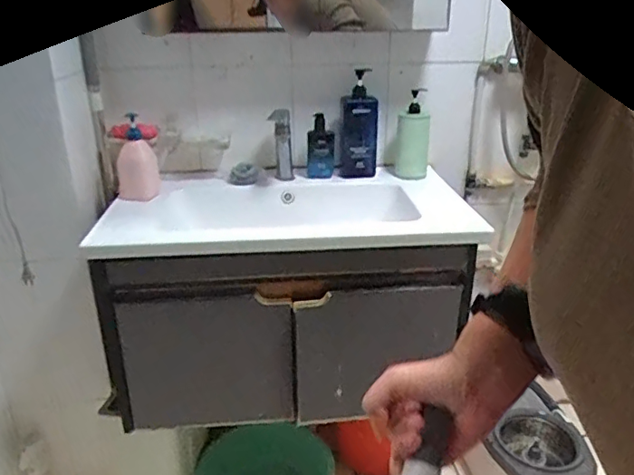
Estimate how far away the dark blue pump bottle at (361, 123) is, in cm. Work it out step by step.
Endpoints: (360, 68), (357, 178)
Actual size ≈ 29.5 cm
Size in pixels = sqrt((360 - 357)^2 + (178 - 68)^2) = 110 px
Focal length ≈ 540 px
Depth = focal length * actual size / size in pixels = 540 * 29.5 / 110 = 144.8 cm
